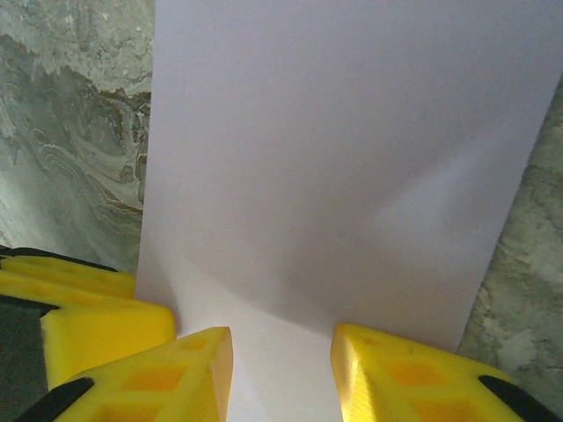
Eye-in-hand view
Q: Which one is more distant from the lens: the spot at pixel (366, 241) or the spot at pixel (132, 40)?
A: the spot at pixel (132, 40)
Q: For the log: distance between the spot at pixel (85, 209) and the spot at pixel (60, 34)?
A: 0.071m
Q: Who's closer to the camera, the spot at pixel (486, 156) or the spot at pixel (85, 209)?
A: the spot at pixel (486, 156)
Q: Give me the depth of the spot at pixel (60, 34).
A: 0.131m
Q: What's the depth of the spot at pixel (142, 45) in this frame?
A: 0.107m
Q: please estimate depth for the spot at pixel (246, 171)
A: 0.095m
